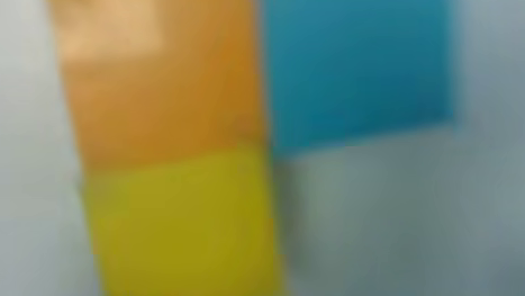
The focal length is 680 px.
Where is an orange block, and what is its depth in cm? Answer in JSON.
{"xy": [156, 37], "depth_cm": 18.0}
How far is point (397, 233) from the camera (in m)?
0.20
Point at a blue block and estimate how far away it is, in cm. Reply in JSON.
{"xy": [356, 20], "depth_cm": 18.0}
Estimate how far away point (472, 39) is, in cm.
18.8
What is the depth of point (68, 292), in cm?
19.4
